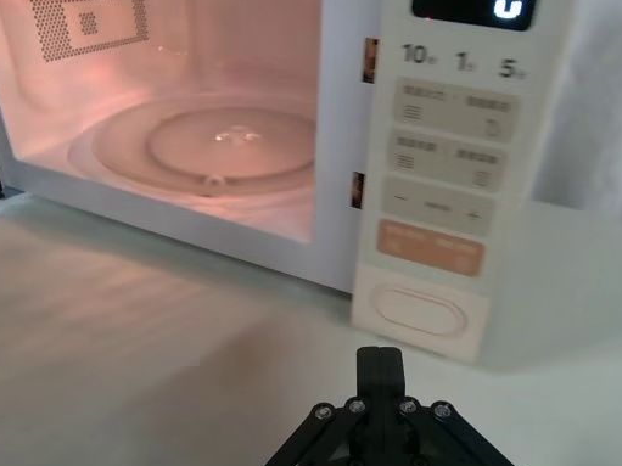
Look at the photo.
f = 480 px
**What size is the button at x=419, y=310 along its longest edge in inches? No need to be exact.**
2

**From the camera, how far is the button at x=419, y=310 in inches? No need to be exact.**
11

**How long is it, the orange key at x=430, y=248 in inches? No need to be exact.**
2

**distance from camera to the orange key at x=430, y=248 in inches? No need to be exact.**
10

